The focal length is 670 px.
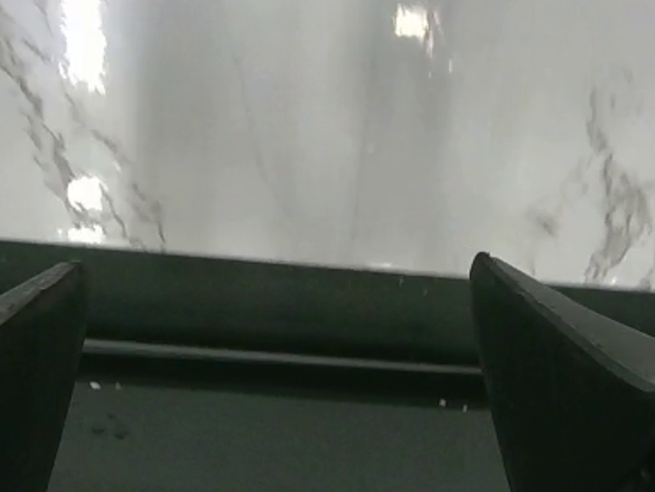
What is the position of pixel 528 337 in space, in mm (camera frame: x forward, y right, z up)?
(120, 35, -16)

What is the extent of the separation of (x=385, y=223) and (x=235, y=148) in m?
0.04

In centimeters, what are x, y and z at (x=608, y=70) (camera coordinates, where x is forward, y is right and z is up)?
(16.9, 7.0, 4.4)

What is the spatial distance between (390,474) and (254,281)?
7.3 cm

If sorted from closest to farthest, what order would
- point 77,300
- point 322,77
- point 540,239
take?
point 77,300 < point 322,77 < point 540,239

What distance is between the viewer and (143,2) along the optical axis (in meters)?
0.15

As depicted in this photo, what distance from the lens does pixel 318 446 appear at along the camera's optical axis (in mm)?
201

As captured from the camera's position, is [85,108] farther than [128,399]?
No

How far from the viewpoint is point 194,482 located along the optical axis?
0.20 m

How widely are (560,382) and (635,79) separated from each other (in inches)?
3.89

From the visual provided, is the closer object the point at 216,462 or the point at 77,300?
the point at 77,300

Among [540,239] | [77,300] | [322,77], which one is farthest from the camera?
[540,239]

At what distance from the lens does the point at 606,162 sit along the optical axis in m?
0.18

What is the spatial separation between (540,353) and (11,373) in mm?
87

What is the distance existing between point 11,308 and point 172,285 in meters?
0.07

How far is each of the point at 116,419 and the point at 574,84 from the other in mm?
155

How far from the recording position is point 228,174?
171 millimetres

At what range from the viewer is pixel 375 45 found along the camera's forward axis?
0.530 ft

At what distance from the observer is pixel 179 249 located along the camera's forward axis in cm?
17.7

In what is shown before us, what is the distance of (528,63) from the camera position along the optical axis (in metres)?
0.17

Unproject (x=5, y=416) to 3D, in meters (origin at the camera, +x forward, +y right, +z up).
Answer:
(0.105, -0.052, -0.027)

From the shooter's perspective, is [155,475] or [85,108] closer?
[85,108]

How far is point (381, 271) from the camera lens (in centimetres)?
18.4
